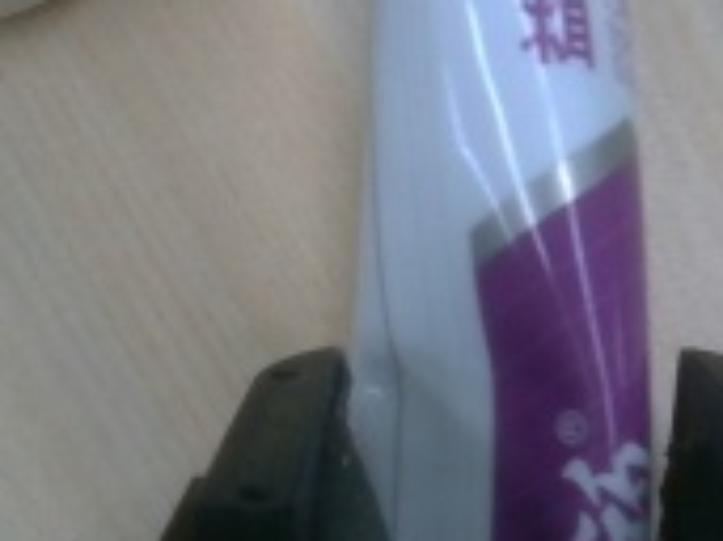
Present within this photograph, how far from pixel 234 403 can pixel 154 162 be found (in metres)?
0.035

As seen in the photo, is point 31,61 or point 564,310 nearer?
point 564,310

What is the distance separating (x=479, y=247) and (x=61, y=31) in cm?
8.0

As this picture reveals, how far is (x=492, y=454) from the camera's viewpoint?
7.7cm

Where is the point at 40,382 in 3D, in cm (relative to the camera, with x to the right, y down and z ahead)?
(-4.3, 1.5, 12.7)

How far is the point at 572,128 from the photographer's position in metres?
0.077

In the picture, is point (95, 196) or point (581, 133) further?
point (95, 196)

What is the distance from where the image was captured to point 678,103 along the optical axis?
0.125 meters

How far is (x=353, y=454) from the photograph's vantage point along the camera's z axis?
0.087 meters

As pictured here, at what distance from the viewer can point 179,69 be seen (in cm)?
13.0

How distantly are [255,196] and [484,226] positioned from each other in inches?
2.20

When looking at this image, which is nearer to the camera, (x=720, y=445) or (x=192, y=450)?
(x=720, y=445)

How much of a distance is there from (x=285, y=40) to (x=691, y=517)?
82mm

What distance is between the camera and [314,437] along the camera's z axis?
80mm

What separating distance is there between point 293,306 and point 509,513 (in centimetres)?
5.6

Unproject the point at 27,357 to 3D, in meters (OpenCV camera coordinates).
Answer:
(-0.045, 0.012, 0.127)

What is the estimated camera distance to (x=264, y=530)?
0.068 meters

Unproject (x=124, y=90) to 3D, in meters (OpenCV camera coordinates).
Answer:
(-0.032, -0.024, 0.130)

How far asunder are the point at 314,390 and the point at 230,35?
6.2 cm

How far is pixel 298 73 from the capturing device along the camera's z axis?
0.423 feet

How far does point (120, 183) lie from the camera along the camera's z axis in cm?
12.9
